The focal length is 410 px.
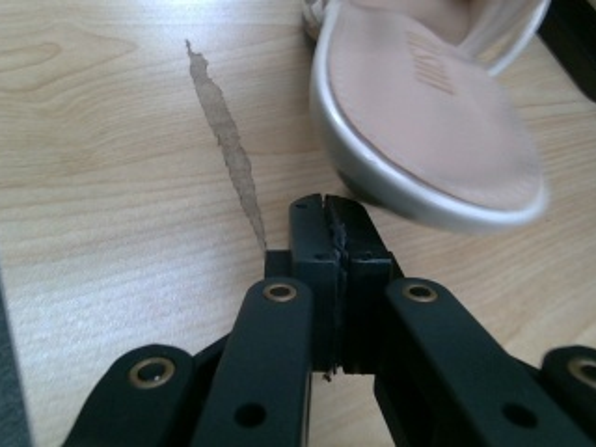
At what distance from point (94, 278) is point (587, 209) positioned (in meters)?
0.199

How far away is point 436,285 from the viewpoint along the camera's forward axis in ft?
0.253

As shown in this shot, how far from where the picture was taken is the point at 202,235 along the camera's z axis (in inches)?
4.88

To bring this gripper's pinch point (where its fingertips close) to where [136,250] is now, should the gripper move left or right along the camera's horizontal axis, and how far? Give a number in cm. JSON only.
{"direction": "left", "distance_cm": 5.3}

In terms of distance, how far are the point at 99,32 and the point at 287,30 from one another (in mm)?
75

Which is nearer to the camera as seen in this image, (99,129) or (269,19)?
(99,129)

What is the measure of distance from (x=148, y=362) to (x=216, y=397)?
15mm

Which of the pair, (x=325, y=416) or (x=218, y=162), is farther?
(x=218, y=162)

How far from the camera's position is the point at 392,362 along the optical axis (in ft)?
0.246

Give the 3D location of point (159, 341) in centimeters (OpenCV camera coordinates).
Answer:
(-3.8, 3.2, 10.8)

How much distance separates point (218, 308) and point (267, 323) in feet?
0.179

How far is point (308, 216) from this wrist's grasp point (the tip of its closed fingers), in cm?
1.3

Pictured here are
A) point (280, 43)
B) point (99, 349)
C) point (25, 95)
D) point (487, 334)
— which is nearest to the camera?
point (487, 334)

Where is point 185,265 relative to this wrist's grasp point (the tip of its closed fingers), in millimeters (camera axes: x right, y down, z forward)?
(-39, 10, 7)

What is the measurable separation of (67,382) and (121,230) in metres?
0.043

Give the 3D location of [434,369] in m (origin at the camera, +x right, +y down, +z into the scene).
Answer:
(0.019, 0.020, 0.057)

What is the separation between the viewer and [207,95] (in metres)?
0.146

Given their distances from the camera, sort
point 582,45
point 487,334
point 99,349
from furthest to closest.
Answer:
point 582,45 → point 99,349 → point 487,334

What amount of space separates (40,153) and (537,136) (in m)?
0.205

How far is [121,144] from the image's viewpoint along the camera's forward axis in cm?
12.9

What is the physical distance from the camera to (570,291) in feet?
0.522

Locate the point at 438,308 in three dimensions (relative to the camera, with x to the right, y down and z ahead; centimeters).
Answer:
(2.4, 1.5, 7.1)

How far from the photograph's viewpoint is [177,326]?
0.365 feet

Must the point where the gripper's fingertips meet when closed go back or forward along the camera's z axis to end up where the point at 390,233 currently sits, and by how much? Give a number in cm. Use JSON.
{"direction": "forward", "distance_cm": 3.4}

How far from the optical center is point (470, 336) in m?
0.063

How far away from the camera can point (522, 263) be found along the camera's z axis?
158 millimetres
